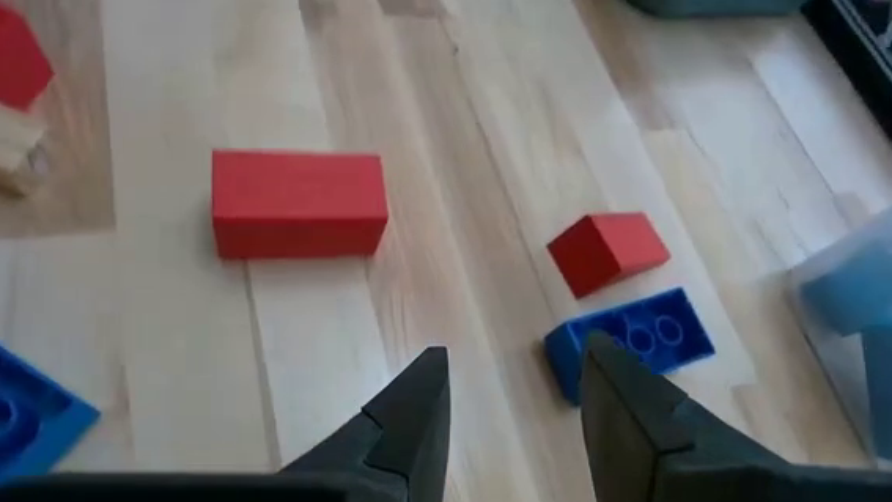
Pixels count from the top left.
**How far from the camera would you say the blue block at column 636, row 337 is? Measure in cm. Reply in plain English.**
Its depth is about 21.1 centimeters.

**Determine the physical width of the smaller red block at column 608, row 254. Measure in cm. Reply in plain English.**
I'd estimate 3.1 centimeters.

